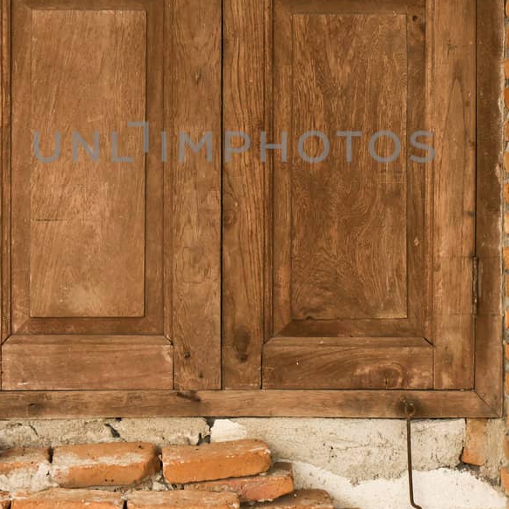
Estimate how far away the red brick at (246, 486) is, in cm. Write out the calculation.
Endpoints: (188, 489), (290, 465)
Actual size: about 29.0 cm
Size in pixels = sqrt((290 - 188)^2 + (489 - 465)^2) = 105 px
Focal length: about 960 px
Distance = focal length * actual size / size in pixels = 960 * 29.0 / 105 = 265.1 cm
